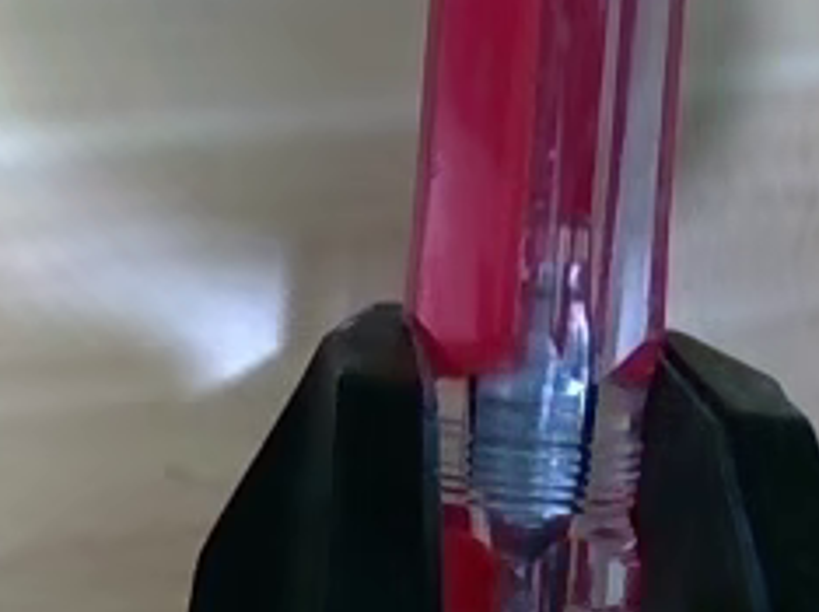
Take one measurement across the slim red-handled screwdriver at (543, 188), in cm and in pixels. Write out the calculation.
Physical size ~ 2.2 cm
Edges: (418, 179), (670, 198)
Size in pixels = sqrt((670 - 418)**2 + (198 - 179)**2) = 253 px
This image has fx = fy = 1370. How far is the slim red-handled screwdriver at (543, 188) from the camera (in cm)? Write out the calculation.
Distance = focal length * physical size / size in pixels = 1370 * 2.2 / 253 = 11.9 cm
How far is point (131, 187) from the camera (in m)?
0.152
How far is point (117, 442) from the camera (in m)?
0.149
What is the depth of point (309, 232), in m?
0.155
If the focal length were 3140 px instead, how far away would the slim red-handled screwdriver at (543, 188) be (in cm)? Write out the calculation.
Distance = focal length * physical size / size in pixels = 3140 * 2.2 / 253 = 27.3 cm
